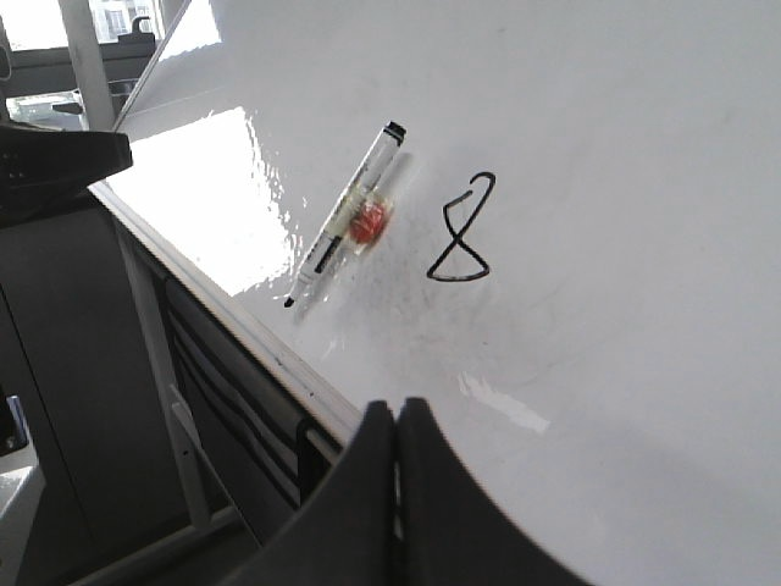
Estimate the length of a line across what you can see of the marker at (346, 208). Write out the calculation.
Real size ~ 14.8 cm
Opposite edges: (288, 307), (397, 124)
Size in the image = sqrt((397 - 288)**2 + (307 - 124)**2) = 213 px
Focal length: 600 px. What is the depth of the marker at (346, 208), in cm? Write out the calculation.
Depth = focal length * real size / size in the image = 600 * 14.8 / 213 = 41.7 cm
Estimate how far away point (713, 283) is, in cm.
23.7
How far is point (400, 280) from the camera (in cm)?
35.8
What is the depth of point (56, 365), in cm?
99.3
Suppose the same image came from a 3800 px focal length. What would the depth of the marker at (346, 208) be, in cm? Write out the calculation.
Depth = focal length * real size / size in the image = 3800 * 14.8 / 213 = 264.0 cm
